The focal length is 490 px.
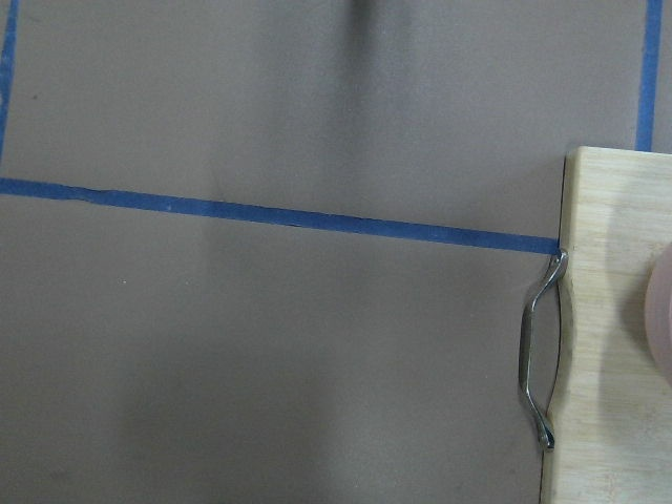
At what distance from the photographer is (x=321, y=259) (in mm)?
297

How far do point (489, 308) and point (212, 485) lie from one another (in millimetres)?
198

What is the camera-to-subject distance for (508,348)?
0.969ft

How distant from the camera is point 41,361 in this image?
0.294 m

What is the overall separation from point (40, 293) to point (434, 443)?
256 mm

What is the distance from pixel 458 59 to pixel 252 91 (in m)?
0.130

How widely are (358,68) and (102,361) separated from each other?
0.239m

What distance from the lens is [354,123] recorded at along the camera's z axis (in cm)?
30.1

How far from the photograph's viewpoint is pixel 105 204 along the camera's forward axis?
11.74 inches

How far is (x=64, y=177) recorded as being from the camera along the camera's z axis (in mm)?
299

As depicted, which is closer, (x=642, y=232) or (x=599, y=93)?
(x=642, y=232)

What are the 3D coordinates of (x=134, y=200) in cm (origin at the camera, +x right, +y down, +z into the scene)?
(-12.4, -3.1, 29.8)

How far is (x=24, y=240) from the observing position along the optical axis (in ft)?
0.975

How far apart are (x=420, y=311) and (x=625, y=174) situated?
14.4cm

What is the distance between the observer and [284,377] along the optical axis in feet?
0.965

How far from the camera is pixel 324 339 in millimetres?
295

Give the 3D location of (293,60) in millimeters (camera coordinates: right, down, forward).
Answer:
(-27, -119, 303)

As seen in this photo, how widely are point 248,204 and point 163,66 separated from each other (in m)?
0.102

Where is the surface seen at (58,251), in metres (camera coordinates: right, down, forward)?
(-0.171, 0.001, 0.297)

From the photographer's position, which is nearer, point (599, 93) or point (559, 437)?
point (559, 437)
